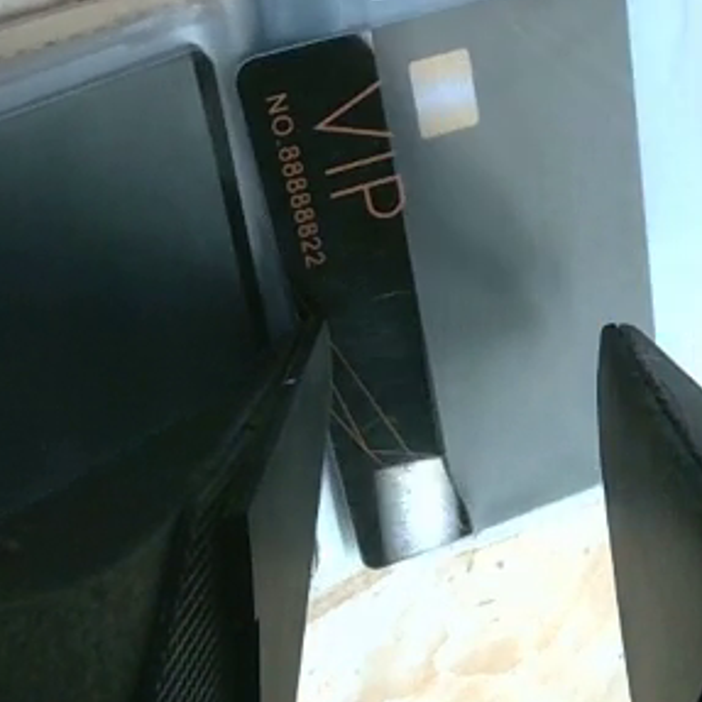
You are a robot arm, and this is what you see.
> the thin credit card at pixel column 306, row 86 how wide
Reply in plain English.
About 1.7 centimeters.
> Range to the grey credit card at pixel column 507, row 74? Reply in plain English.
That's 15.5 centimeters.
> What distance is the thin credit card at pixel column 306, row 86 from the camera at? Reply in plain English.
The camera is 13.5 centimeters from the thin credit card at pixel column 306, row 86.
